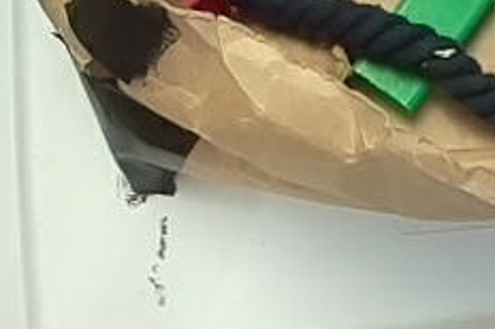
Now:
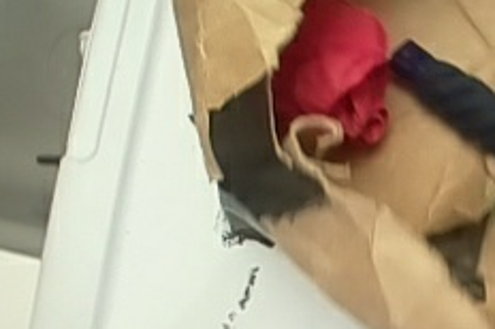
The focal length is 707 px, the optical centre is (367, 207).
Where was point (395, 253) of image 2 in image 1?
[242, 50]
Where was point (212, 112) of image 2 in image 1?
[67, 6]
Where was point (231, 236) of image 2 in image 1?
[134, 197]
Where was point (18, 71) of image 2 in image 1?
out of view
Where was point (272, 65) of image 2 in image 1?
out of view
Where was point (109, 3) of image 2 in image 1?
out of view
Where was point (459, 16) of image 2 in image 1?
out of view
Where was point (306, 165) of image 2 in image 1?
out of view
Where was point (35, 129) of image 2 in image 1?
out of view
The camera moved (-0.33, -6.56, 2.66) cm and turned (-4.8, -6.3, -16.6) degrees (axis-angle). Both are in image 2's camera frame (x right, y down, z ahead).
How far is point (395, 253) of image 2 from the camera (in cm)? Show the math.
In image 1: (242, 50)
Lens distortion: small
Corrected for the turn = (242, 50) rotated by (4.8, 6.3, 16.6) degrees = (377, -30)
Disparity in y = -30 - 253 = -283 px
Pixels from centre = -30 - 207 = -237 px
Depth = (focal length * move down - pixels from centre * move ahead) / disparity = (707 * (-6.56) - (-237) * 2.66) / (-283) = (-4637.92 - (-630.42)) / (-283) = -4007.5 / (-283) = 14.2 cm
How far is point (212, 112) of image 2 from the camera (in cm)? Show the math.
In image 1: (67, 6)
Lens distortion: too large to triangulate
Depth by eye ~ 16.0 cm
